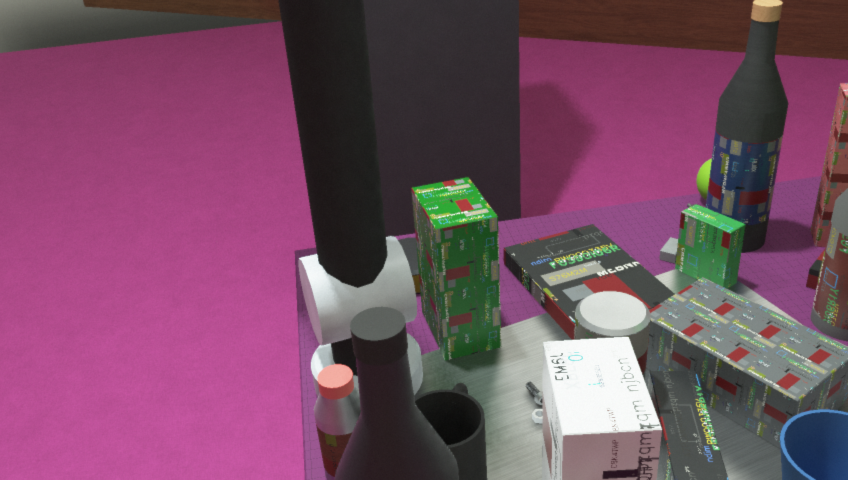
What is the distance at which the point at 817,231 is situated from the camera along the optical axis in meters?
1.011

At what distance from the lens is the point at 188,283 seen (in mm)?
2513

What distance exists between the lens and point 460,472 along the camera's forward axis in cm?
67.3

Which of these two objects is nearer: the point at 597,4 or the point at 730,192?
the point at 730,192

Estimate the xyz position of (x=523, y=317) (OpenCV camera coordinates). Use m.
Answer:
(0.114, 0.089, 0.937)

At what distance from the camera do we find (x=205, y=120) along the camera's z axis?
365.9cm

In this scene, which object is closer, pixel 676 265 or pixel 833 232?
pixel 833 232

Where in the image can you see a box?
(747, 357)

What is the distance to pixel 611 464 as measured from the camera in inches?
21.74

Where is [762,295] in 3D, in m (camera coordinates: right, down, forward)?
(0.390, 0.064, 0.941)

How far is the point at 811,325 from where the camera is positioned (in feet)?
2.914

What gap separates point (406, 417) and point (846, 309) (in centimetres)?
59.0

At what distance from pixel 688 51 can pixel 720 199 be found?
3.256 meters

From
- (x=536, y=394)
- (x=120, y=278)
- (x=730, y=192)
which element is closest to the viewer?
(x=536, y=394)

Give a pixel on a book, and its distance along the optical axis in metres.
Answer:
(579, 272), 0.961 metres

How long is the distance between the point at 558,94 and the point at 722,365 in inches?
117.76

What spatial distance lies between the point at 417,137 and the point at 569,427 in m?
1.710

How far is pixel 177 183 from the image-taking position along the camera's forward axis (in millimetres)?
3124

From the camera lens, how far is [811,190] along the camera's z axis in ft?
3.744
